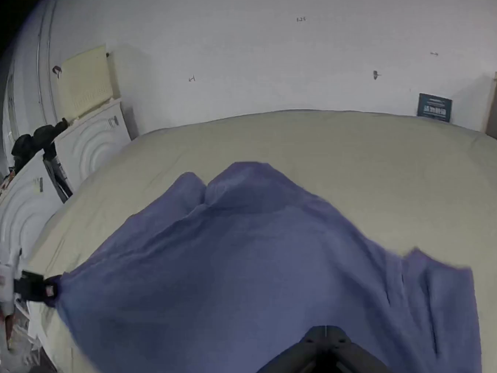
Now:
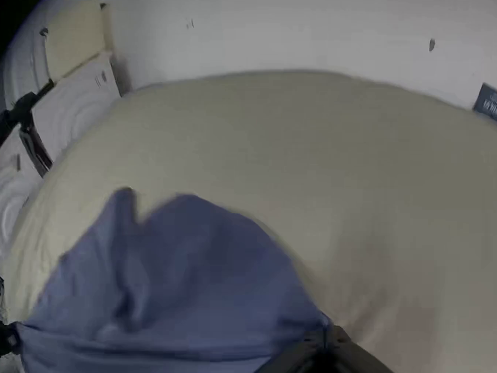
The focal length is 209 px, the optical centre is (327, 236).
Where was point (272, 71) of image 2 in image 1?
[260, 112]
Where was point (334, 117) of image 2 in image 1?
[311, 135]
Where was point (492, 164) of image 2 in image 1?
[419, 143]
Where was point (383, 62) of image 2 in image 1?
[342, 95]
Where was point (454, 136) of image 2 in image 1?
[391, 134]
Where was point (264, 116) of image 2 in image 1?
[267, 140]
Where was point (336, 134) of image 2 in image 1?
[313, 143]
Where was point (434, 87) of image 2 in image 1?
[383, 106]
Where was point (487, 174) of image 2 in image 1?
[413, 148]
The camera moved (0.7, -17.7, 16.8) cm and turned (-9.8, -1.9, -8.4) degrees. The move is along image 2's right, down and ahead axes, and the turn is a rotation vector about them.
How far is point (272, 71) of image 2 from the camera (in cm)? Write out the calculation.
Match in image 1: (260, 112)
Lens distortion: too large to triangulate
Depth by eye ≈ 62.9 cm
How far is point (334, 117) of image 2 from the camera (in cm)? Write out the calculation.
Match in image 1: (311, 135)
Lens distortion: too large to triangulate
Depth by eye ≈ 35.0 cm
